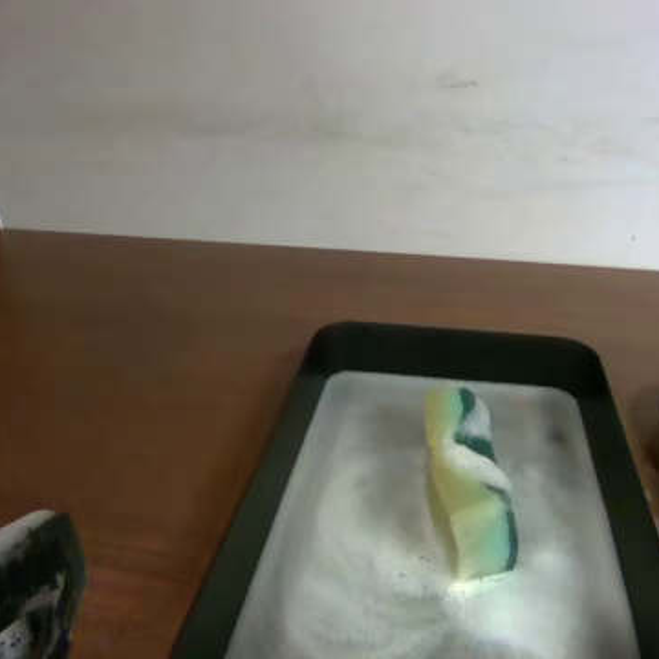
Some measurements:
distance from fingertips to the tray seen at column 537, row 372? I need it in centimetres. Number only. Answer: 33.1
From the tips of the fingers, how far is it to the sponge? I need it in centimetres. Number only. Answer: 18.0
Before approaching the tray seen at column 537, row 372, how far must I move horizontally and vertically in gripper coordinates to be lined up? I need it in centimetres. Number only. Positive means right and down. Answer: [10.9, 13.3]
